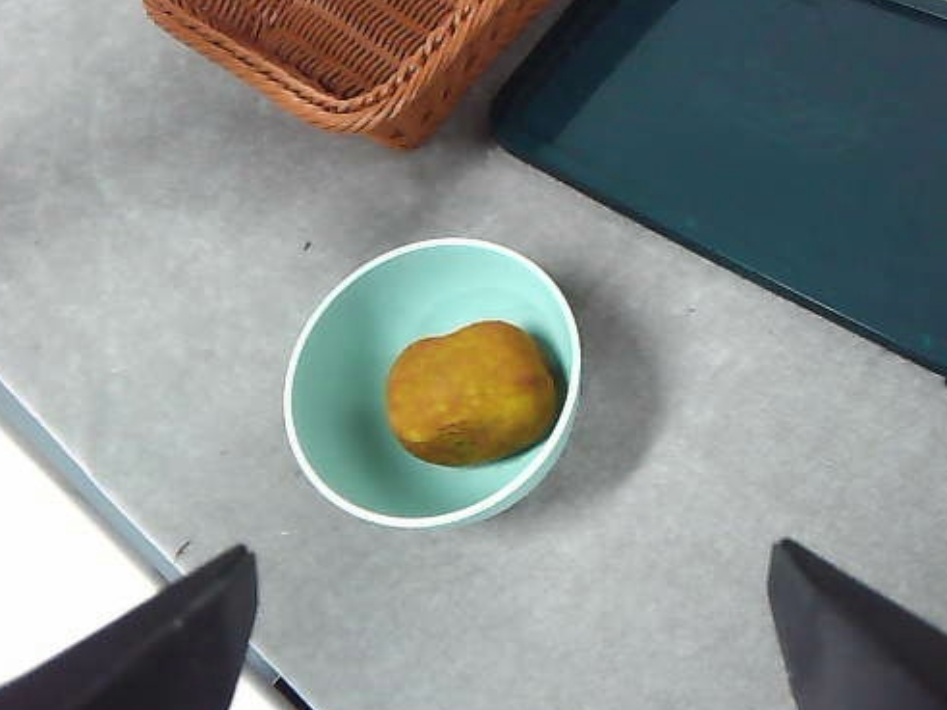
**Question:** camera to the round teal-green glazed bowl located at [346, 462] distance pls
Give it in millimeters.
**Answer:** About 356 mm.

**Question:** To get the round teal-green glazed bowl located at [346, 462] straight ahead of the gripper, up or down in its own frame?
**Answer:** Down.

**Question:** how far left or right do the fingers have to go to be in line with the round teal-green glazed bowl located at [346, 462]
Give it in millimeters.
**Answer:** Left 69 mm.

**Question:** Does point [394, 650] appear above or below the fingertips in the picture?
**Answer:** Below.

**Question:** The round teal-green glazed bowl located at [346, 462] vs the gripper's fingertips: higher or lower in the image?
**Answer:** Higher.

